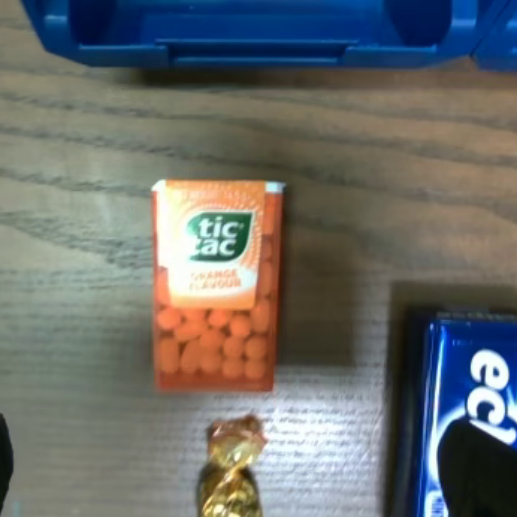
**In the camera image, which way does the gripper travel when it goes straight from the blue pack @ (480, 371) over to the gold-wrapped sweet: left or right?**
Left

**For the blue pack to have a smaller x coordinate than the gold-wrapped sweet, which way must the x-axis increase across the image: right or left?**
Left

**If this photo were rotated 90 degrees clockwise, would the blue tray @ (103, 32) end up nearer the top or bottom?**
Top

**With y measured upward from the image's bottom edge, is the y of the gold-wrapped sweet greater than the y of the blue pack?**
No

